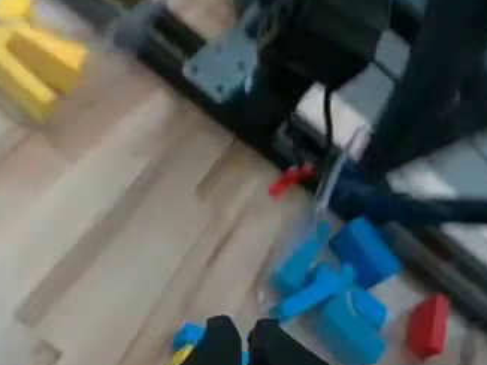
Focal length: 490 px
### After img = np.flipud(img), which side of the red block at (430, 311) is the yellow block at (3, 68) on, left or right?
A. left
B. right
A

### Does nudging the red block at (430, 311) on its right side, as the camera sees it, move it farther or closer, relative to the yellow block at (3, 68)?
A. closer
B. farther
A

